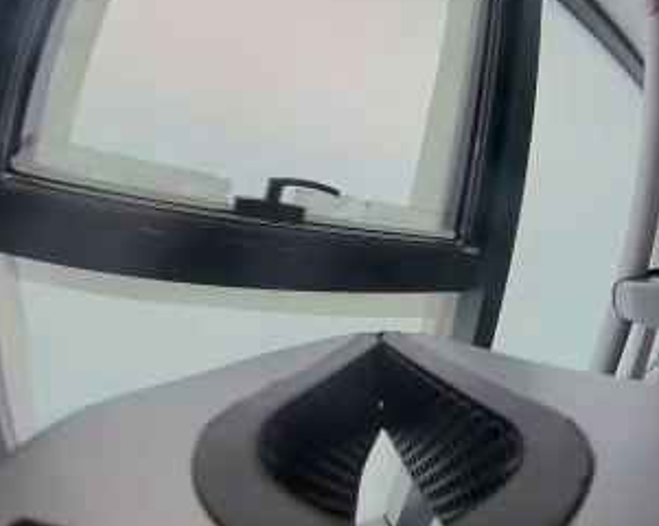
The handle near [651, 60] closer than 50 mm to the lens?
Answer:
no
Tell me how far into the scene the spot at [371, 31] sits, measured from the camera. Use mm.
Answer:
512 mm
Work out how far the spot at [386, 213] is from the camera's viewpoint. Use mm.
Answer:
645 mm
